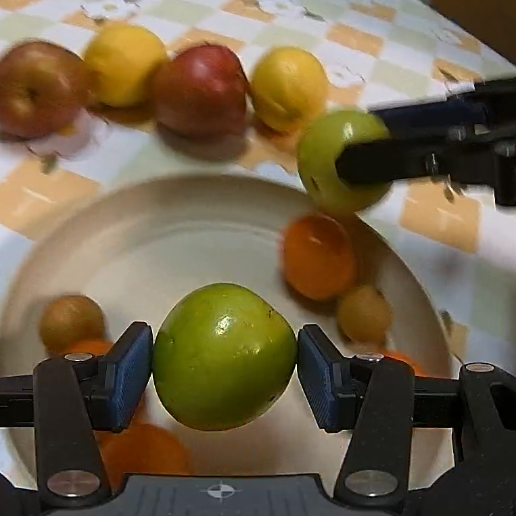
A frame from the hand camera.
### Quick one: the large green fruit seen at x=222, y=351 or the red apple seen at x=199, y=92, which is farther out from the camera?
The red apple.

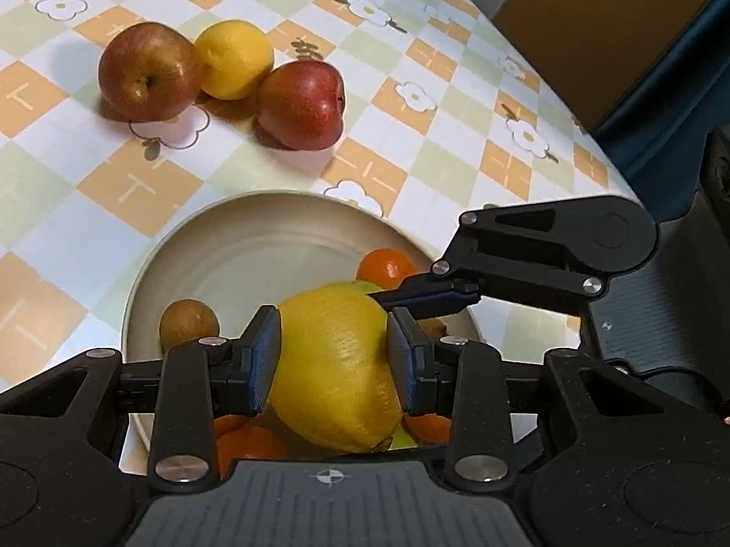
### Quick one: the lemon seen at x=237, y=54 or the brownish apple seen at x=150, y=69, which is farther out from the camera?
The lemon.

